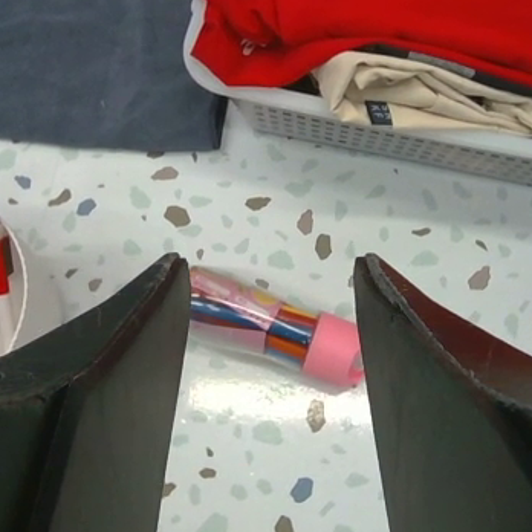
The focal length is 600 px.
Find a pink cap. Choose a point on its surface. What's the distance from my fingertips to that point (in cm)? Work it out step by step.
Where the fingertips would meet: at (269, 266), depth: about 14.9 cm
Pink cap: at (332, 361), depth: about 37.2 cm
Forward = object depth - fingertip depth = 37.2 - 14.9 = 22.3 cm
Right of the fingertips: about 3.7 cm
Down from the fingertips: about 8.6 cm
Total distance = sqrt(forward^2 + right^2 + down^2) = sqrt(22.3^2 + 3.7^2 + 8.6^2) = 24.2 cm
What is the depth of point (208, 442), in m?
0.386
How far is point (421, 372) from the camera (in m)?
0.084
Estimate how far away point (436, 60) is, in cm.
34.4
